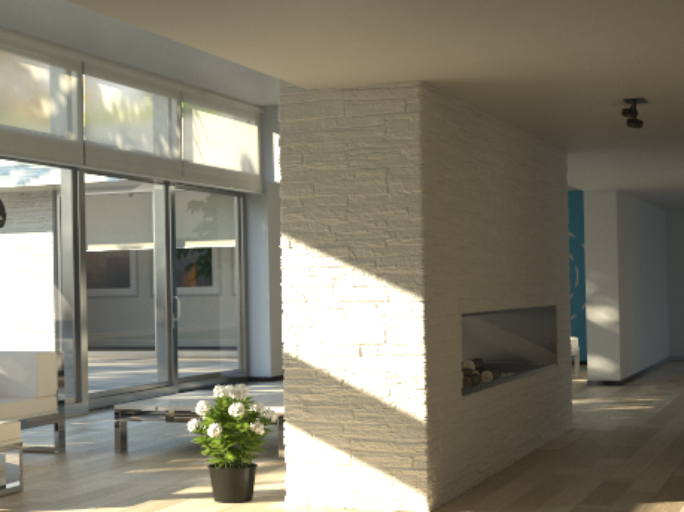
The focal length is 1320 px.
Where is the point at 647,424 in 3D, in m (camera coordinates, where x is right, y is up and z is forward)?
(2.18, -1.21, 9.66)

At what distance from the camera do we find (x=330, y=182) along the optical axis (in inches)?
243

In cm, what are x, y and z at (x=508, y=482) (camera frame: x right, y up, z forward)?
(85, -117, 688)

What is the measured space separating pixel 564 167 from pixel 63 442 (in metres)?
3.94

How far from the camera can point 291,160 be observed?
6.22 metres

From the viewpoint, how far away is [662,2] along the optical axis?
4.50m

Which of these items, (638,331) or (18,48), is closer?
(18,48)

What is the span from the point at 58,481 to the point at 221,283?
7.14 meters

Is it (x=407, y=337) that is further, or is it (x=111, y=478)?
(x=111, y=478)

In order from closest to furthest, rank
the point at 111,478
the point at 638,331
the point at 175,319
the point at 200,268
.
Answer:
1. the point at 111,478
2. the point at 175,319
3. the point at 200,268
4. the point at 638,331

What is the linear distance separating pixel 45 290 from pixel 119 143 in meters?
1.74

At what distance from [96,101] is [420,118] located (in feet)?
19.0

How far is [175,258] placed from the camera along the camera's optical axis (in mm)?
12811

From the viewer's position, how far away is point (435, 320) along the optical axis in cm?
617

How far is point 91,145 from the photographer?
36.5ft

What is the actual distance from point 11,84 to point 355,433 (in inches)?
202

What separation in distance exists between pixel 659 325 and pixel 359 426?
11.2m

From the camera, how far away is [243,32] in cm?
477

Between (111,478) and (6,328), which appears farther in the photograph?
(6,328)

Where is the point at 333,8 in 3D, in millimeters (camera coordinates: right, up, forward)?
(-32, 824, 4416)

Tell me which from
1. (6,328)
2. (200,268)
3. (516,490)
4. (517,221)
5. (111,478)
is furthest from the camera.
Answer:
(200,268)

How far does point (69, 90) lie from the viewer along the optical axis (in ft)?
35.4

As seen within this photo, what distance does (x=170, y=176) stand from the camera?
12.5 metres
